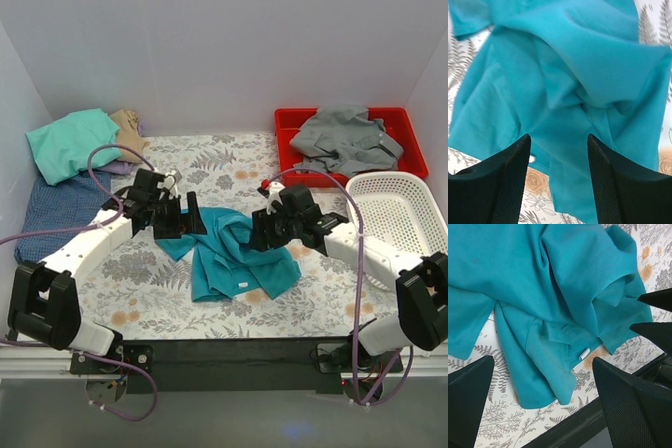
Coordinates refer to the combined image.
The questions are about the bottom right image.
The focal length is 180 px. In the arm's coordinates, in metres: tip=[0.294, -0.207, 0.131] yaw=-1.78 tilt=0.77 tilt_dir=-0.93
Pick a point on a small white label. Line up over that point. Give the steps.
Small white label: at (584, 353)
Spot straight below the gripper: (498, 329)
Gap right in the picture ≈ 0.151 m
Gap up in the picture ≈ -0.066 m
Picture right, in the arm's axes = (cos(yaw), sin(yaw)) = (cos(-1.78), sin(-1.78)) = (-0.208, -0.978)
Picture up, in the arm's axes = (-sin(yaw), cos(yaw)) = (0.978, -0.208)
Move = gap right * picture right + gap up * picture up = 0.151 * (-0.208, -0.978) + (-0.066) * (0.978, -0.208) = (-0.096, -0.134) m
Goal = tip + move = (0.294, -0.207) + (-0.096, -0.134) = (0.198, -0.341) m
Distance to move = sqrt((-0.096)^2 + (-0.134)^2) = 0.165 m
Already lined up (within 0.02 m)? 0.165 >= 0.02, so no
